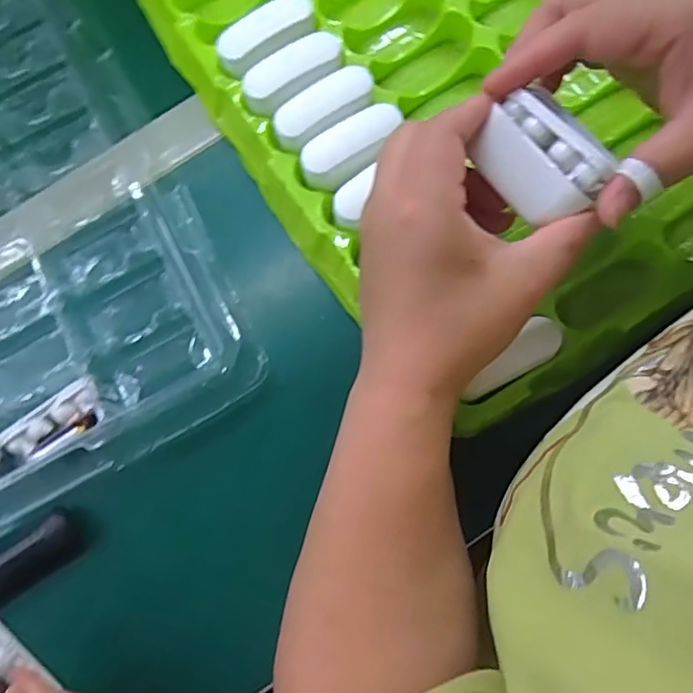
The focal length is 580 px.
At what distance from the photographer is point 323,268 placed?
0.359 m

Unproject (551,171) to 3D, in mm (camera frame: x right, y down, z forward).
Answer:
(93, -80, 263)

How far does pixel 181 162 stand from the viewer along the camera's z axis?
14.68 inches

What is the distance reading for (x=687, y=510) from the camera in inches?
7.93

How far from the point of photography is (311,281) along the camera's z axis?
0.364m

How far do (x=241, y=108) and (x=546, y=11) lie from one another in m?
0.187

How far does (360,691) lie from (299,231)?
0.247m

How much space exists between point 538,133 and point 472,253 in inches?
2.75

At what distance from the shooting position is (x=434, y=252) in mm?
244

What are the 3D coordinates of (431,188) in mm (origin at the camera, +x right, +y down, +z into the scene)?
(36, -67, 244)

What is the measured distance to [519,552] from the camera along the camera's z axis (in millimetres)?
232

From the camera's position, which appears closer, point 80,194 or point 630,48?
point 630,48

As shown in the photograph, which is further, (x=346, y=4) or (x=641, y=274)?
(x=346, y=4)

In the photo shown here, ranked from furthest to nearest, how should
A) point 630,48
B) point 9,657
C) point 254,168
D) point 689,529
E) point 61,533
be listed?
point 254,168 → point 61,533 → point 9,657 → point 630,48 → point 689,529

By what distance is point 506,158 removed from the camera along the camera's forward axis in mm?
269

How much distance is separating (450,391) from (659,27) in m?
0.174

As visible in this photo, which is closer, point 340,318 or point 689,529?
point 689,529

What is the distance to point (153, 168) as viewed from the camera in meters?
0.364

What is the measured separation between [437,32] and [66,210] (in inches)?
10.33

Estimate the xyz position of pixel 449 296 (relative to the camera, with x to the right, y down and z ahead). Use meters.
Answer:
(0.044, -0.021, 0.247)

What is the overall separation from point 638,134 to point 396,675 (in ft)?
1.105

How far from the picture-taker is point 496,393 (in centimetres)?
31.7

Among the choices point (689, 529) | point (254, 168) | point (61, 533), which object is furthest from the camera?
point (254, 168)
